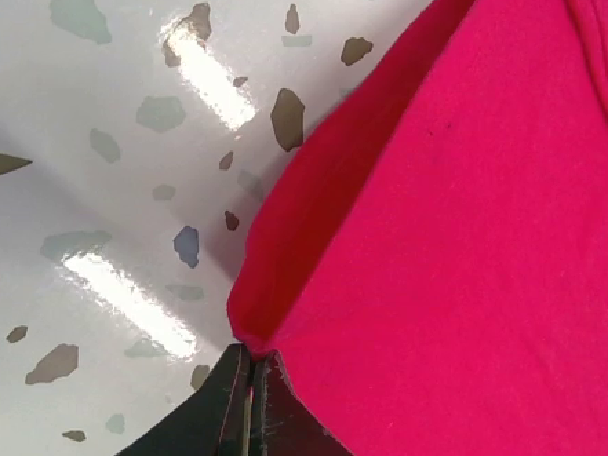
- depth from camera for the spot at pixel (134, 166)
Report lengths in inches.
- It's 6.7 in away.
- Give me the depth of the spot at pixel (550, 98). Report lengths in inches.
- 8.9 in, roughly.
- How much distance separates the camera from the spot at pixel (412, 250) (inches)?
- The camera is 8.7 in from the spot at pixel (412, 250).
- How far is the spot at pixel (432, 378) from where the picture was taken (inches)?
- Approximately 9.7 in.
